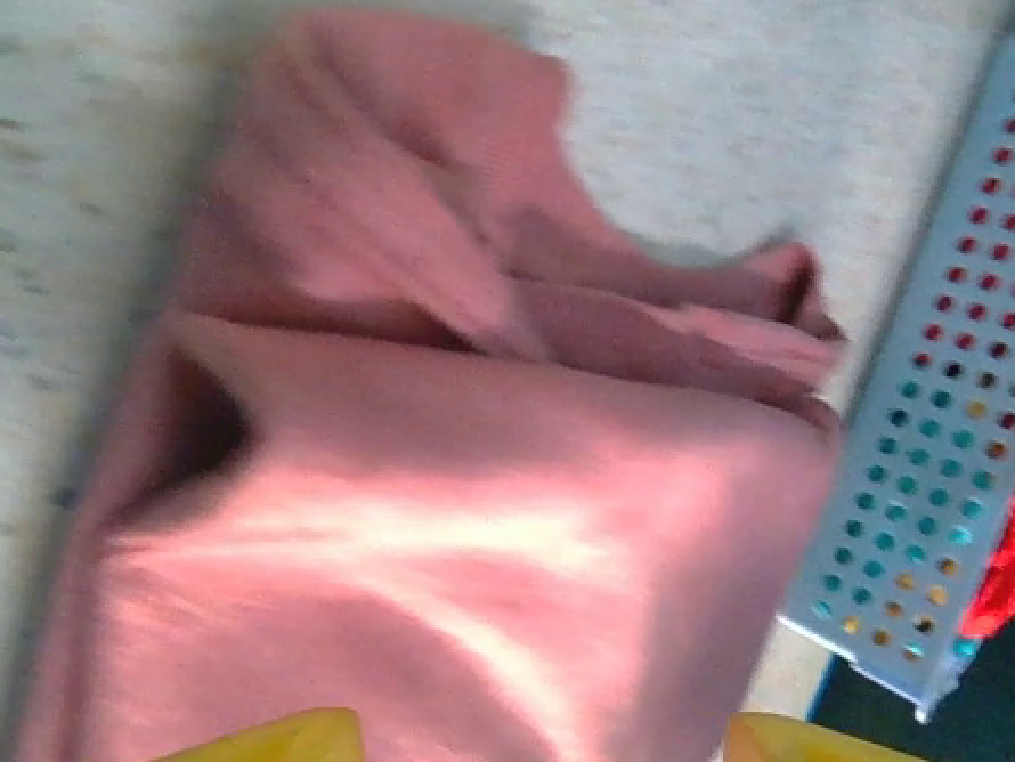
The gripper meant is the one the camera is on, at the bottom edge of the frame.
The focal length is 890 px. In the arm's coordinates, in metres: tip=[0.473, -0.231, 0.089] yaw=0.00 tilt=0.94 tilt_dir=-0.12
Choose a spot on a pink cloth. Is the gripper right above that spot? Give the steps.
Pink cloth: at (466, 473)
Spot straight below the gripper: (189, 535)
Error right in the image ~ 0.042 m
Error up in the image ~ -0.007 m (measured parallel to the ground, though from here the point appears above the landing spot)
Image right, in the arm's axes = (cos(yaw), sin(yaw)) = (cos(0.00), sin(0.00)) = (1.000, 0.000)
Image up, in the arm's axes = (-sin(yaw), cos(yaw)) = (0.000, 1.000)
Move = error right * image right + error up * image up = 0.042 * (1.000, 0.000) + (-0.007) * (0.000, 1.000) = (0.042, -0.007) m
New position = tip + move = (0.473, -0.231) + (0.042, -0.007) = (0.515, -0.238) m
Length of the move = sqrt(0.042**2 + (-0.007)**2) = 0.043 m
Lined up (within 0.02 m)? 0.043 >= 0.02, so no
